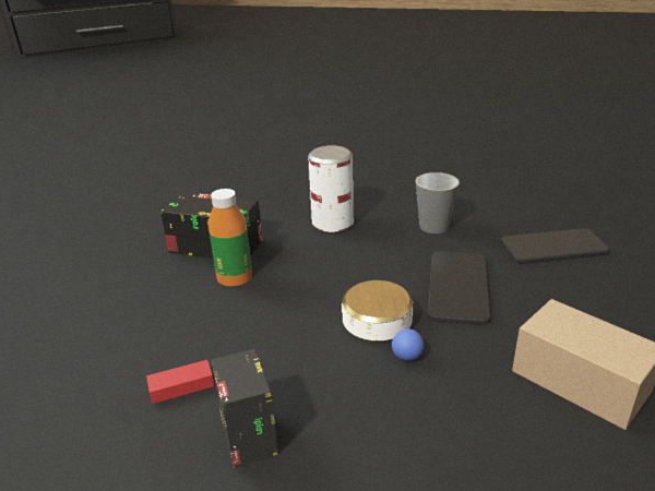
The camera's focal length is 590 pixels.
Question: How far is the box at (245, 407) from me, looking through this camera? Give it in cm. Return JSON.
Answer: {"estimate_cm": 51}

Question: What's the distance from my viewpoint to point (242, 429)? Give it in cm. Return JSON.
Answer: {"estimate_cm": 52}

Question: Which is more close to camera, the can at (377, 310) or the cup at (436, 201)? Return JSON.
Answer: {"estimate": "can"}

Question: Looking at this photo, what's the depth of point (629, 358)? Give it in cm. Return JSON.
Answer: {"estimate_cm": 56}

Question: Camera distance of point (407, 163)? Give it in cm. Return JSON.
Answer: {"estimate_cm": 115}

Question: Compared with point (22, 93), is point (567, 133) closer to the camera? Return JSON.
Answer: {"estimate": true}

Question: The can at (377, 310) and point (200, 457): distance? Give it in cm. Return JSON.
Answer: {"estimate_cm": 25}

